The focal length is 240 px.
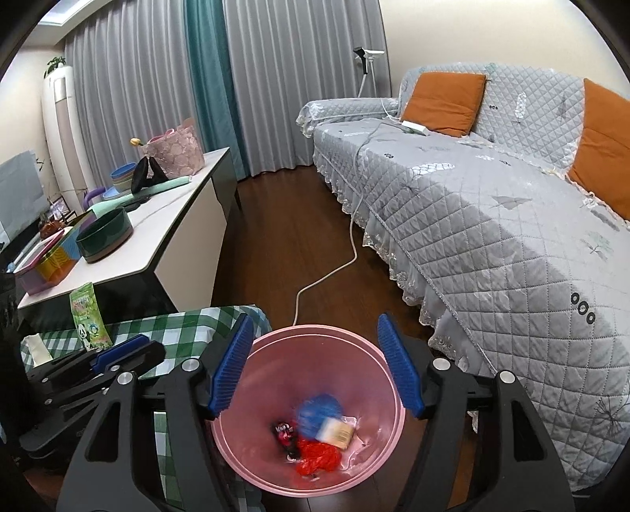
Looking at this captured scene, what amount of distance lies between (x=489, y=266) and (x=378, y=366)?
232mm

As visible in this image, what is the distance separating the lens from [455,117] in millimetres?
838

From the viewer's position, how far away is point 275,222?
128.3 centimetres

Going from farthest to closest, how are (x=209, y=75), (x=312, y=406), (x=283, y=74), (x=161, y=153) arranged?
(x=283, y=74), (x=209, y=75), (x=161, y=153), (x=312, y=406)

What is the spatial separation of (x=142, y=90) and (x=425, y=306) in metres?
2.469

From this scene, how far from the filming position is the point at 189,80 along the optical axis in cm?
139.9

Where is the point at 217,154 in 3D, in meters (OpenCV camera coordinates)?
(-0.487, -0.520, 1.059)

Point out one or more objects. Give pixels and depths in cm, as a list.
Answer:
- small dark wrapper (284, 430): 38.7 cm
- red plastic bag (317, 459): 33.4 cm
- small pale packet (337, 431): 37.6 cm

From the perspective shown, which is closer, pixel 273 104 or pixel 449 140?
pixel 449 140

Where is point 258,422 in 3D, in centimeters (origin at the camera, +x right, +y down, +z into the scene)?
(-10.0, 29.0, 34.9)

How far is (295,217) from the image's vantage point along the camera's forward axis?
4.262 feet

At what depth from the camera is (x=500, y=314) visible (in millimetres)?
290

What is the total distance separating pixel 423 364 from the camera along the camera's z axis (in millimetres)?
76

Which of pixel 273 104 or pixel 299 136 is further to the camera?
pixel 299 136

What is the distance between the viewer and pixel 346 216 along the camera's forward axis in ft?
4.038

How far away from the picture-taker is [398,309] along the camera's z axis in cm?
70.8

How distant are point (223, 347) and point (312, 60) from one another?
7.344 ft

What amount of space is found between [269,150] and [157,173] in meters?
1.505
